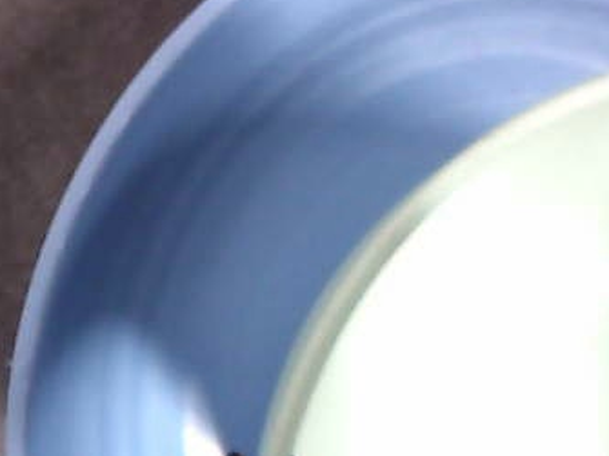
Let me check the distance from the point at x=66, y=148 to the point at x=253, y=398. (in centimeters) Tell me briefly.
Close to 6.0 cm.
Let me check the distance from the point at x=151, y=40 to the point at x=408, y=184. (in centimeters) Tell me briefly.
Close to 5.7 cm.
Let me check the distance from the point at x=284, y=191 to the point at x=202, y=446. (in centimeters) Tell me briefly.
Close to 5.3 cm.
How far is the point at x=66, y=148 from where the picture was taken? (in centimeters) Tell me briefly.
Roughly 15.4 cm.
